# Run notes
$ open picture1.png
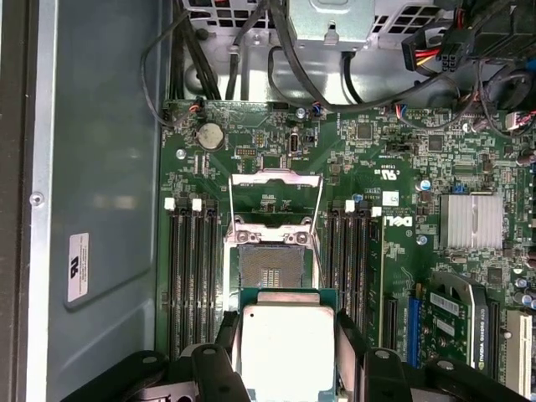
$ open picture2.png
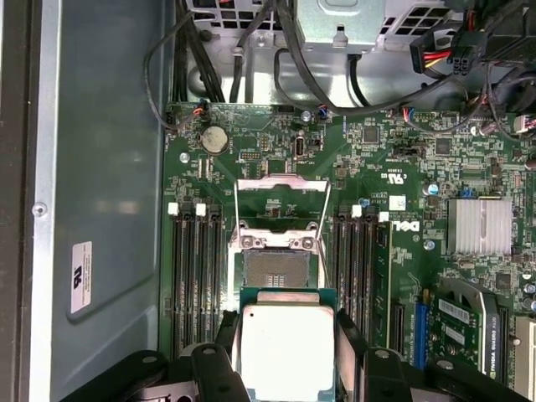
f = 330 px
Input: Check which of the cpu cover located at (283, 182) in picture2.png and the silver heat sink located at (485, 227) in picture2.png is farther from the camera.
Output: The silver heat sink.
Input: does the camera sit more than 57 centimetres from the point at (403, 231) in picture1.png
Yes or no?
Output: No.
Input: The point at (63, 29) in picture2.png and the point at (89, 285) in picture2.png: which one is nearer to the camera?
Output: The point at (63, 29) in picture2.png.
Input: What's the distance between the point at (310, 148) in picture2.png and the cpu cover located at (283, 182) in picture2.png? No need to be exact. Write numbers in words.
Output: Seven centimetres.
